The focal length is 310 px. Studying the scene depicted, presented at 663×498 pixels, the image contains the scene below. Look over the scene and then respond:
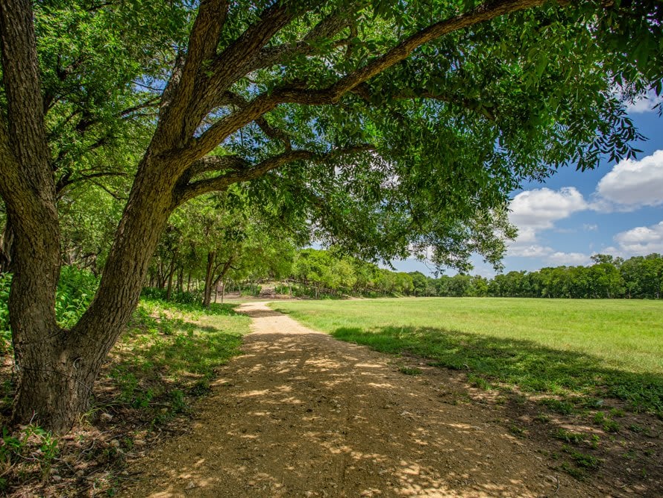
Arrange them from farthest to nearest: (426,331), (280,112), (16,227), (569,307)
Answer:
1. (569,307)
2. (426,331)
3. (280,112)
4. (16,227)

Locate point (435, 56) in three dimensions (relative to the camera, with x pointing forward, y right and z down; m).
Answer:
(4.08, 1.36, -2.51)

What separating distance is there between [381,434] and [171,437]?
2.92 metres

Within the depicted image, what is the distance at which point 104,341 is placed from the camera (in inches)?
166

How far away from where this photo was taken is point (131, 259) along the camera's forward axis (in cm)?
419

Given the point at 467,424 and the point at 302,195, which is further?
the point at 302,195

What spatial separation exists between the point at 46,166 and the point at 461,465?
20.3 ft

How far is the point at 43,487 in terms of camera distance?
10.3 ft

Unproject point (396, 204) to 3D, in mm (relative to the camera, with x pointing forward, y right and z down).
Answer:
(8273, 1721, -1182)

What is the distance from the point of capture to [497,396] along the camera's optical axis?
625 cm

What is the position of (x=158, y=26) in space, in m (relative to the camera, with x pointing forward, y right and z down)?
(5.71, -3.11, -4.00)

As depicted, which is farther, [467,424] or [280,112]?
[280,112]

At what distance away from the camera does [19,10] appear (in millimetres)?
3561

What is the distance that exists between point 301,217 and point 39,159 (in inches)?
173

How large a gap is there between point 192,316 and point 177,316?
70.5 inches

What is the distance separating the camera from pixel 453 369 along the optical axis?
8.18 metres

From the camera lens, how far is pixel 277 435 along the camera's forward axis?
446 cm

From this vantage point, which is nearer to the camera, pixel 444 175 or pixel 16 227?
pixel 16 227

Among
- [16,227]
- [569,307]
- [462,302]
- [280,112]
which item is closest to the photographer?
[16,227]

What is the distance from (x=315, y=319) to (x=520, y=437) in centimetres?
1736

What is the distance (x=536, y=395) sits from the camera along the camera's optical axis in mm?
6270

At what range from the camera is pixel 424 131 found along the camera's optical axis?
4928 millimetres

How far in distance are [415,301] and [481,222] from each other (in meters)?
56.1
